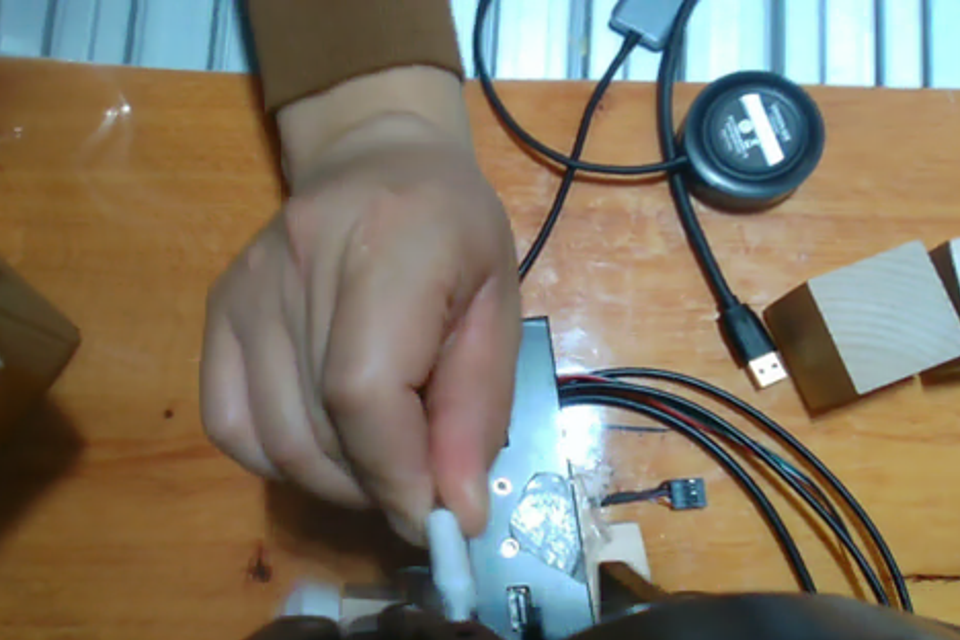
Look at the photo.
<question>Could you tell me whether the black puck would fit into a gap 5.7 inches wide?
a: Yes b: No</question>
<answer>a</answer>
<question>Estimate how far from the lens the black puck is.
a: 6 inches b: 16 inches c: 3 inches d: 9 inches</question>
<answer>b</answer>
